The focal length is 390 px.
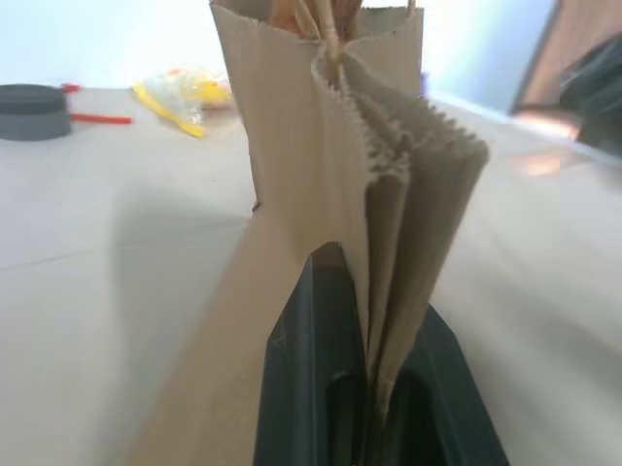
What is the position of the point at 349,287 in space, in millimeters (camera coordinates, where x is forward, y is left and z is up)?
(68, -7, -9)

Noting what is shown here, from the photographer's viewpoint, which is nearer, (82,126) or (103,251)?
(103,251)

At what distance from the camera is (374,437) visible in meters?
0.06

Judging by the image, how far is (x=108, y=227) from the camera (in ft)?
0.84

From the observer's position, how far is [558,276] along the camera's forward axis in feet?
0.93

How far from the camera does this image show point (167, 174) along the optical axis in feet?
1.10

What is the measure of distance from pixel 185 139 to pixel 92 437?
330mm

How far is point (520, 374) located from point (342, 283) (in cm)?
17.7

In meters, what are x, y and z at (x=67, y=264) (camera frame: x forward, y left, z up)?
(0.221, 0.142, -0.017)

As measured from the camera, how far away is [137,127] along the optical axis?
423 mm

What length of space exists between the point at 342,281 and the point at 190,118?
404 millimetres

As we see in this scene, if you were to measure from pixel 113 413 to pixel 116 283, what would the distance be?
83 mm

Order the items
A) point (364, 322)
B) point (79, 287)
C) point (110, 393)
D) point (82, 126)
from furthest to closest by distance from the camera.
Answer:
1. point (82, 126)
2. point (79, 287)
3. point (110, 393)
4. point (364, 322)

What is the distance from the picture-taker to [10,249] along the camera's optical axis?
0.23 meters

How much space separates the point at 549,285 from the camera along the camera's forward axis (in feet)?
0.89

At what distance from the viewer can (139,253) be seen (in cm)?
23.8

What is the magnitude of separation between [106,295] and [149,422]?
84 mm

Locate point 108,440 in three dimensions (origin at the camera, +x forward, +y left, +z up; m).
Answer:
(0.140, 0.075, -0.077)

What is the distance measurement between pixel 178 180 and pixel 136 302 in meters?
0.15

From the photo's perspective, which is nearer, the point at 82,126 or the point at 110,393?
the point at 110,393

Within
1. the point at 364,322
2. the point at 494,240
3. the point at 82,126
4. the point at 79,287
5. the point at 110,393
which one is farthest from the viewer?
the point at 82,126

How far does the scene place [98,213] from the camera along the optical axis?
0.885ft

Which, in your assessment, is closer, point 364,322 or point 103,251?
point 364,322
